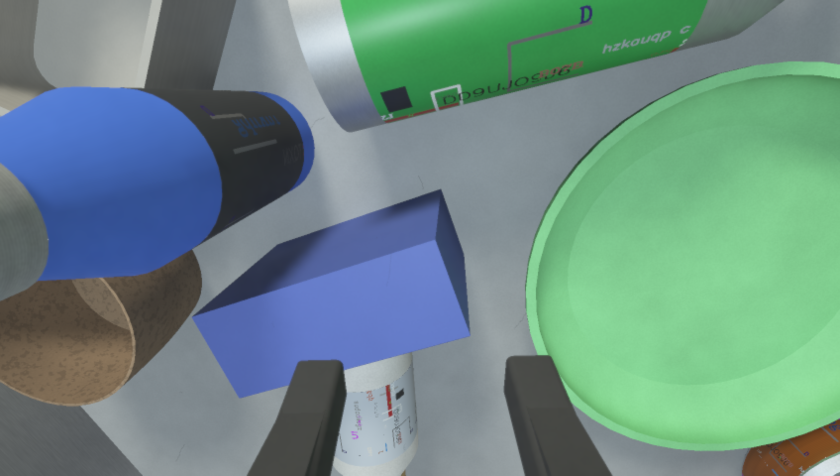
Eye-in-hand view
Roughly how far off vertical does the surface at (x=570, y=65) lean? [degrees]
28
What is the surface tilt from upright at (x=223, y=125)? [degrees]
0
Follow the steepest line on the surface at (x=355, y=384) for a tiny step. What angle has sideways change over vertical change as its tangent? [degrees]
87
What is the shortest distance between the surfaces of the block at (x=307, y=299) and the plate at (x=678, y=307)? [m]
0.03
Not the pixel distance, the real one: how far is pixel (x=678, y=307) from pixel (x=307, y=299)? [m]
0.18
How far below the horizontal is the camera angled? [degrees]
71
